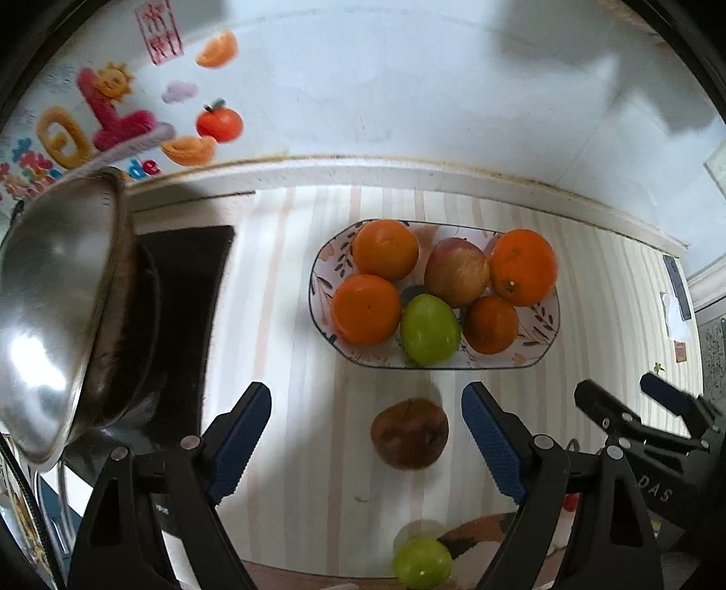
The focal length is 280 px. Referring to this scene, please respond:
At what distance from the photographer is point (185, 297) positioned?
0.284 meters

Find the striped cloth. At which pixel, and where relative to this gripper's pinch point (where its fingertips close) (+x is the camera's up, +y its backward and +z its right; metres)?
[291,363], offset (-0.021, -0.139, -0.075)

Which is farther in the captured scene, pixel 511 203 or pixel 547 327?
pixel 511 203

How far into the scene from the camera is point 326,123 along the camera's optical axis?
0.257 meters

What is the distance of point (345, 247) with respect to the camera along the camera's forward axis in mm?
291

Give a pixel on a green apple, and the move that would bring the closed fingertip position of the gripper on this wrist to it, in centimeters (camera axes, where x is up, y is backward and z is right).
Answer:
(429,329), offset (1.7, -9.4, 5.3)

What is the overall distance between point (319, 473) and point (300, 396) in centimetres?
8.0

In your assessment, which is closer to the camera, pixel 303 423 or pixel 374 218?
pixel 303 423

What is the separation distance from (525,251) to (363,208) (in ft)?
0.652

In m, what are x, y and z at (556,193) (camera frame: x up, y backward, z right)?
(0.167, -0.308, 0.279)

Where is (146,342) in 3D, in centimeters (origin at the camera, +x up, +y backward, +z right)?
(-3.4, -20.8, -21.4)

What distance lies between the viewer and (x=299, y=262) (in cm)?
30.6

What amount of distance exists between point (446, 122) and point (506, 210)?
0.526 ft

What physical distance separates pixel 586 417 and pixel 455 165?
0.366m

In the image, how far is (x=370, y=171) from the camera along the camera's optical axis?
31.5cm

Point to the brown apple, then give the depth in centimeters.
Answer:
(409,434), 19.6 centimeters

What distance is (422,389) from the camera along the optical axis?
0.264m

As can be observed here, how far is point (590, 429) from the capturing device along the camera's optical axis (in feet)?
0.803

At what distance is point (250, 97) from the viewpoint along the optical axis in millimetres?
212

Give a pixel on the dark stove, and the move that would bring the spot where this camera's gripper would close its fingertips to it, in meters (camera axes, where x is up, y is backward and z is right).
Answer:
(191, 318), offset (0.023, -0.146, -0.202)

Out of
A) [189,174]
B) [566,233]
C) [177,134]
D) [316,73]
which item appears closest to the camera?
[316,73]

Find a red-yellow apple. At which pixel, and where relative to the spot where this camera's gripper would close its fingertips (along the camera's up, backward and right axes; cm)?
[456,272], offset (6.7, -10.4, 8.1)
